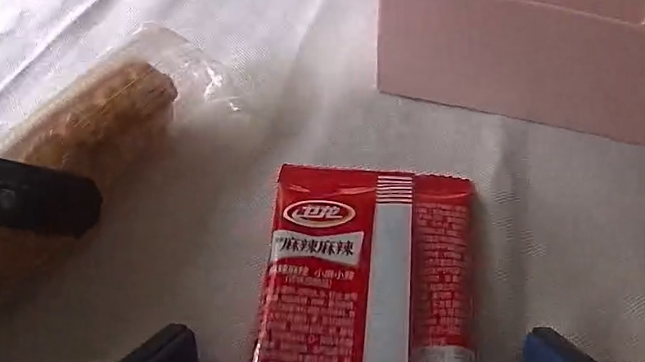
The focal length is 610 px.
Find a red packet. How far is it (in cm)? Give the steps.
Position in the image: (362, 335)
Opposite edges: (254, 341), (472, 338)
Span in pixels = √((472 − 254)² + (341 − 338)²) = 218 px
True span ≈ 5.5 cm
Distance = focal length × true span ÷ span in pixels = 610 × 5.5 ÷ 218 = 15.4 cm
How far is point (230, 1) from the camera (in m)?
0.305
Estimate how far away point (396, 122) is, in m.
0.229
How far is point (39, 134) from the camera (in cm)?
17.2
